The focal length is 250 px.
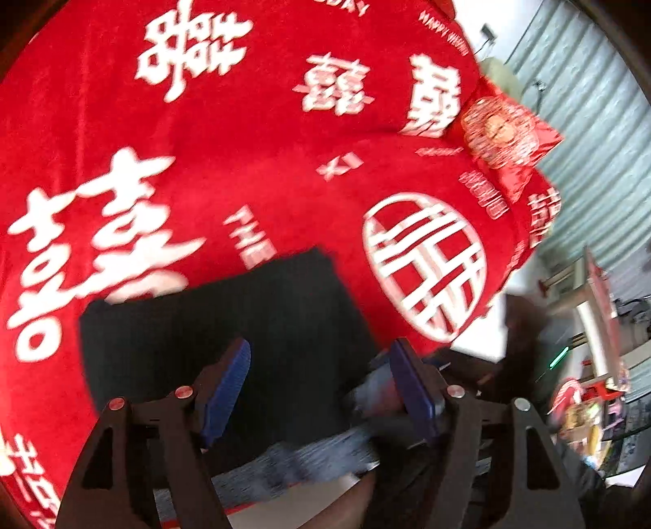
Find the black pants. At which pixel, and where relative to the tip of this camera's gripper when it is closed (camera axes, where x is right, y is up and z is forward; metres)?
[228, 325], offset (-0.088, -0.012, 0.094)

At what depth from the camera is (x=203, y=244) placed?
0.300m

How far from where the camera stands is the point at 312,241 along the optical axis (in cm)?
34.7

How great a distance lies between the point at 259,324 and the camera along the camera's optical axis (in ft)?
0.763

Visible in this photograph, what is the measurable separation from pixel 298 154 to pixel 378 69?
1.042 feet

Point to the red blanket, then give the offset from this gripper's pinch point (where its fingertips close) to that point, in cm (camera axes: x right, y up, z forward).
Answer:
(228, 171), offset (-16.3, 22.1, 26.3)

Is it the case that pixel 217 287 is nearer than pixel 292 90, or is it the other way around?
pixel 217 287

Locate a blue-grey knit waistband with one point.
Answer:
(309, 459)

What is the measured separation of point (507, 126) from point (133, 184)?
1108 mm

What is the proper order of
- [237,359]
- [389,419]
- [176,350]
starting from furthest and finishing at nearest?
1. [176,350]
2. [389,419]
3. [237,359]

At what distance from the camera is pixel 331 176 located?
0.496 metres

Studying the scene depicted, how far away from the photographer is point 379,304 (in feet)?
1.085

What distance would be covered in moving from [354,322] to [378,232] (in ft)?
0.681

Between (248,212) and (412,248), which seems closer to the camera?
(248,212)

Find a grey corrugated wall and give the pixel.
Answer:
(590, 142)

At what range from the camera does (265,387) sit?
20.8 centimetres

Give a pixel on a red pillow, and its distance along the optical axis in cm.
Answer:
(508, 134), 60.8 cm

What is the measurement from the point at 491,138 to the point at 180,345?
1.044 meters

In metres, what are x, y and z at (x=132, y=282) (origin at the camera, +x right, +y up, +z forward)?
(-0.230, -0.007, 0.243)

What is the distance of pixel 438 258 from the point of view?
0.413 meters

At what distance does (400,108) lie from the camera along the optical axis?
0.560 m

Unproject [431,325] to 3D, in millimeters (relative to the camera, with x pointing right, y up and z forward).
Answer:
(173, -75, 356)
